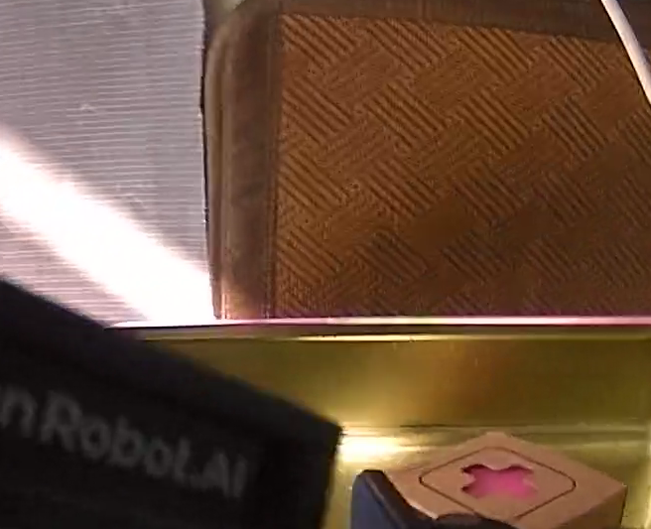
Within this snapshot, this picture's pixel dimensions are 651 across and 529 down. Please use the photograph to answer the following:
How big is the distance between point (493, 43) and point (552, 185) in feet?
0.272

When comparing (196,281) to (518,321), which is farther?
(196,281)

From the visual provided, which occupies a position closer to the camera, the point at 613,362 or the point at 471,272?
the point at 613,362

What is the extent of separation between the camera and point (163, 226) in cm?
38.6

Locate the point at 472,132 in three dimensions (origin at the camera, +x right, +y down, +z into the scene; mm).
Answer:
(78, -70, 376)

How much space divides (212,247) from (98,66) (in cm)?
11.6

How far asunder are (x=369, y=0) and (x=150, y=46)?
4.60 inches

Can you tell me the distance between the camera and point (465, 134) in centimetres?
37.5

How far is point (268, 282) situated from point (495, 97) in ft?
0.515

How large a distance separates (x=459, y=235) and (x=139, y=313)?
18.1cm

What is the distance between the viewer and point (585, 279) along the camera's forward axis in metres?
0.403

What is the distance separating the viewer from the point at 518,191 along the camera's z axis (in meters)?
0.385

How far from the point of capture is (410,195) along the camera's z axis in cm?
38.1

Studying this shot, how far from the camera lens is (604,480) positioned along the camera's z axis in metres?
0.221

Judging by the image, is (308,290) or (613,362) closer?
(613,362)

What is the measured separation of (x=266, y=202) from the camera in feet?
1.244

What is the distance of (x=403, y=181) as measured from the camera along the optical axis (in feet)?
1.243

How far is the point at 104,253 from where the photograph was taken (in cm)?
38.6

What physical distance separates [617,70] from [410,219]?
0.478 feet

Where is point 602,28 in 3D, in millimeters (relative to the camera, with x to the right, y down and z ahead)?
(155, -131, 368)

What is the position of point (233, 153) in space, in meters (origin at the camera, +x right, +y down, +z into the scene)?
(-0.047, -0.058, 0.374)
